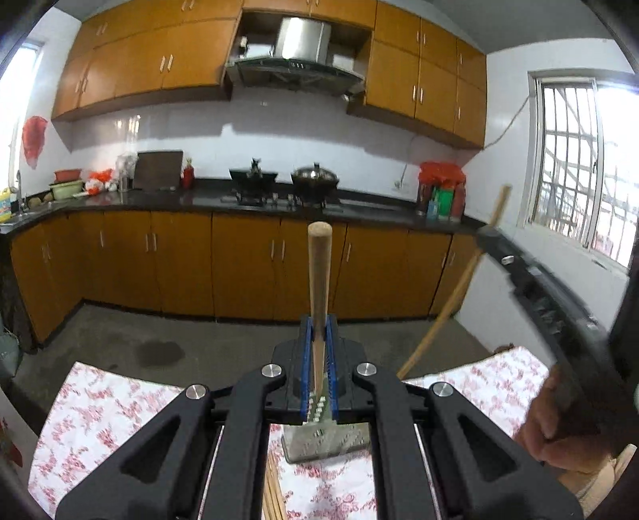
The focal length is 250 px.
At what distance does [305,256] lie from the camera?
139.0 centimetres

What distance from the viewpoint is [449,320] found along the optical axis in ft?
6.083

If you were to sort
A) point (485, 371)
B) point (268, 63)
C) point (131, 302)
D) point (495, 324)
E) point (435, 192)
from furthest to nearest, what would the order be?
point (435, 192), point (495, 324), point (131, 302), point (268, 63), point (485, 371)

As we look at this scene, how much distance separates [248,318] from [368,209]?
1.083m

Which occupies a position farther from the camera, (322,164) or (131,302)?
(322,164)

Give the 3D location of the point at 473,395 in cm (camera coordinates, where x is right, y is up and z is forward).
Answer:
(34.1, -29.7, 40.2)

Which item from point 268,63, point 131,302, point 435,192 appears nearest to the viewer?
point 268,63

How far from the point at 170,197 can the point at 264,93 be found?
3.253 ft

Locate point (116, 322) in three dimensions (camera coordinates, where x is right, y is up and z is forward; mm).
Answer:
(-1335, -416, 1185)

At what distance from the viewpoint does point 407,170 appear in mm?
1886

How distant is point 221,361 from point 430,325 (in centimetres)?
152.9

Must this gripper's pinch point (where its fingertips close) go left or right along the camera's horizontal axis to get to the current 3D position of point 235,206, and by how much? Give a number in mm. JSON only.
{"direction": "left", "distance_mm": 439}

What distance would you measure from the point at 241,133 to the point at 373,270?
133.4 cm

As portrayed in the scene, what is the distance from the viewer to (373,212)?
5.226 ft

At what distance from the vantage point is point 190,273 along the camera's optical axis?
50.91 inches

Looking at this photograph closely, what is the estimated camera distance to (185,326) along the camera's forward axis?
135.9 cm

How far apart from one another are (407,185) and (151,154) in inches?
81.73

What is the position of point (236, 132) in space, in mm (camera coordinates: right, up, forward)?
(-595, 918, 1545)

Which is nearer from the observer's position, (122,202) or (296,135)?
(122,202)

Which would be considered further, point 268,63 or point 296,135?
point 296,135

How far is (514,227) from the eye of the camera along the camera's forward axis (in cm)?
132.9

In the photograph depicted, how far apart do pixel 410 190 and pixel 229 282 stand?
161.0 centimetres

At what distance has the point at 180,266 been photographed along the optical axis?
126.2 centimetres

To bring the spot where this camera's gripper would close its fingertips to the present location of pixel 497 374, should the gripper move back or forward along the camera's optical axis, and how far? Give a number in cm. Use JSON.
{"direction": "forward", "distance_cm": 32.8}

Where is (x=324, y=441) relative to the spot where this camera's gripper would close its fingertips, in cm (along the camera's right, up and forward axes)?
(0.8, -19.1, 11.5)

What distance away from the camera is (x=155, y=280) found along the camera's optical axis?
126.0 centimetres

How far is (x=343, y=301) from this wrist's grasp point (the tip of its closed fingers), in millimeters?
1462
